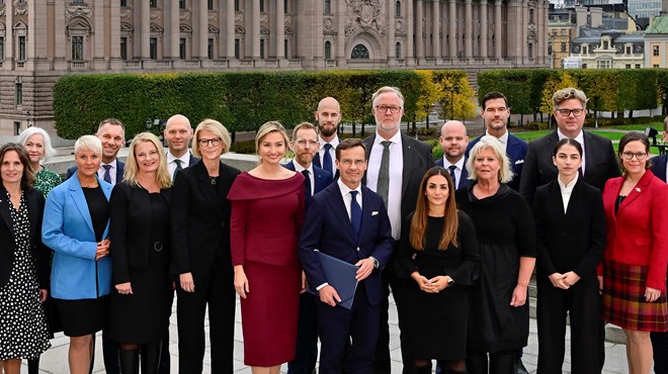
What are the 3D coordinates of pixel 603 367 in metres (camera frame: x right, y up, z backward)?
(2.65, -1.77, -10.47)

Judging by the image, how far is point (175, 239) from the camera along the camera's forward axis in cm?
889

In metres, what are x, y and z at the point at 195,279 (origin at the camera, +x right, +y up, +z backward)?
(-1.19, -0.80, -9.05)

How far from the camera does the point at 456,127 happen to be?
10.0 m

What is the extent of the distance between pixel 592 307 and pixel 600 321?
16cm

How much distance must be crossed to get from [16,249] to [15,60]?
233 feet

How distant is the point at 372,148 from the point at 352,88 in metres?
68.9

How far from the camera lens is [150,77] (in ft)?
222

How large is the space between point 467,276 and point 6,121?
72708 mm

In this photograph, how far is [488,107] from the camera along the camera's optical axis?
10517 millimetres

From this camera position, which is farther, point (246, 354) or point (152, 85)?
point (152, 85)

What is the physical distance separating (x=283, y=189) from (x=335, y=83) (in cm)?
6860

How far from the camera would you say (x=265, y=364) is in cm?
872

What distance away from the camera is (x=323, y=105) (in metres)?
10.5

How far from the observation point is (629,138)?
30.0ft

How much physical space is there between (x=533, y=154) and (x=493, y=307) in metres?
1.71

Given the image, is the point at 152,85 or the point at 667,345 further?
the point at 152,85

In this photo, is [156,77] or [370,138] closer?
[370,138]

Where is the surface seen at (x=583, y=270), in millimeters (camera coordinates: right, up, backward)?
(2103, -704, -8981)

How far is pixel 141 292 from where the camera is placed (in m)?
8.95

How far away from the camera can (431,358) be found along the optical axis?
877 cm
